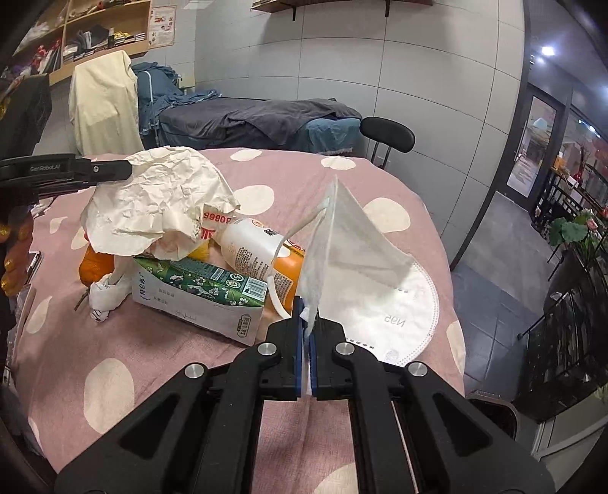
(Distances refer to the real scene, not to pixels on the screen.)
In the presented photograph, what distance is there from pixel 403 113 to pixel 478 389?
140.9cm

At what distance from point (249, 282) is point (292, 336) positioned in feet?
0.363

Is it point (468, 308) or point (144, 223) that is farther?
point (468, 308)

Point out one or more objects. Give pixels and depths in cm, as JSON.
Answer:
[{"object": "white face mask", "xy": [361, 266], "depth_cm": 16.4}, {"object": "green milk carton", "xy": [198, 293], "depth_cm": 16.5}]

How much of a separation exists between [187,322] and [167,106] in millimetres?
2164

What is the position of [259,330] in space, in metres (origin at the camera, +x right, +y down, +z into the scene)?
(-0.038, 0.071, 0.185)

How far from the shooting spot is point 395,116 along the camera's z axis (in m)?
1.054

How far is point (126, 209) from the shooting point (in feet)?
0.476

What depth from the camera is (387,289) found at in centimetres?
16.7

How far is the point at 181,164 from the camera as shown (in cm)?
20.0

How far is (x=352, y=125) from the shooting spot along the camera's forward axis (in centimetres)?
100.4

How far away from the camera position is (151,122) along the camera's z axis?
1.451 meters

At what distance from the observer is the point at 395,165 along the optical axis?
1.208 m

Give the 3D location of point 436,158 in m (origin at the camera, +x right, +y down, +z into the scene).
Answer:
(0.681, -0.457, 1.022)

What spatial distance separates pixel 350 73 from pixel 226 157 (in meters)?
1.099

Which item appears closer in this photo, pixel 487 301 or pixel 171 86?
pixel 487 301

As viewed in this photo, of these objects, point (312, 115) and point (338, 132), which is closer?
point (312, 115)

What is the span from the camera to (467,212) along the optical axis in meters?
1.027
